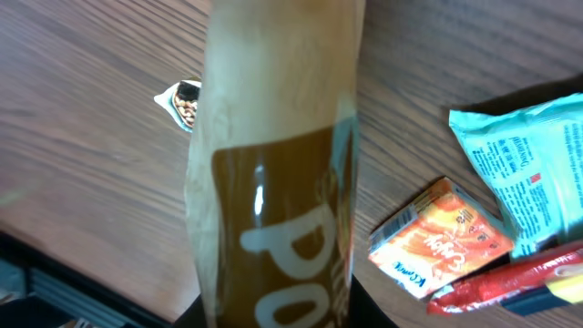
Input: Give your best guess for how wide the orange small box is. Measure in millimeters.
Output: 75 mm.
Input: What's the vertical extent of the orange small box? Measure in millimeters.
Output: 24 mm.
